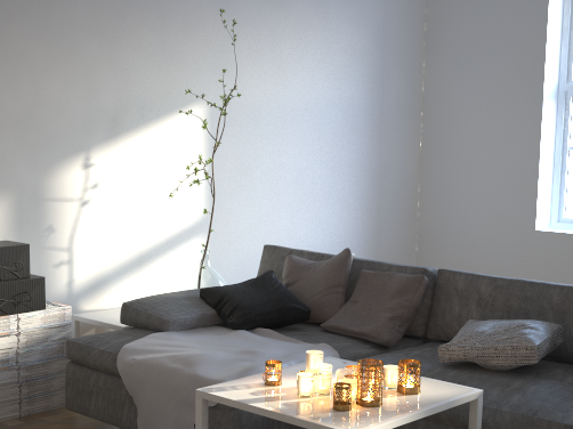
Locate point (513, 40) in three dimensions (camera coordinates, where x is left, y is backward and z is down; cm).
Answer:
(-149, -691, -114)

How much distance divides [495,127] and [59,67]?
10.6 feet

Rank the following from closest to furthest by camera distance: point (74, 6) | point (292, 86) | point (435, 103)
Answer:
point (74, 6)
point (292, 86)
point (435, 103)

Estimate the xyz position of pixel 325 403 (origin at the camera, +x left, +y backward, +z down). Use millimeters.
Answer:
(-128, -3267, 612)

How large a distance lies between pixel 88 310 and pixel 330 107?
2.25 metres

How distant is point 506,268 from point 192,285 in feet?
8.48

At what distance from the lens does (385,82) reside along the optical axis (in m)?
7.06

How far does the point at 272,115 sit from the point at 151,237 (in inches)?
46.7

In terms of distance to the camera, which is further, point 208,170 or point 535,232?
point 535,232

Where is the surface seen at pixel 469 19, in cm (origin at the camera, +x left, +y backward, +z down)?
(-124, -712, -132)

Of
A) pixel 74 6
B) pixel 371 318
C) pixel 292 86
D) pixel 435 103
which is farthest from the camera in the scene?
pixel 435 103

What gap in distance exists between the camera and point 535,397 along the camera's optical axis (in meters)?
3.62

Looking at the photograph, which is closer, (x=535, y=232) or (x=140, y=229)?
(x=140, y=229)

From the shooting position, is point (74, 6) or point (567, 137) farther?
point (567, 137)

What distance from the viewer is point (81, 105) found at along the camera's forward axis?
5147 mm

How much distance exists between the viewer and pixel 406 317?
15.1ft

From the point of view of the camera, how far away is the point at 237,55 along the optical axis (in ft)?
19.6

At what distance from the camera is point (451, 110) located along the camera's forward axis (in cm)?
725

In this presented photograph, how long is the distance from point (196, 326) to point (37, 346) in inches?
31.0

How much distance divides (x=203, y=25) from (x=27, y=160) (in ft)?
4.58

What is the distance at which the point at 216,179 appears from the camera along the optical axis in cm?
591

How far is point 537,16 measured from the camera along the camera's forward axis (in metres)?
6.79

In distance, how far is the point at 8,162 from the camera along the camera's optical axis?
4.84 meters
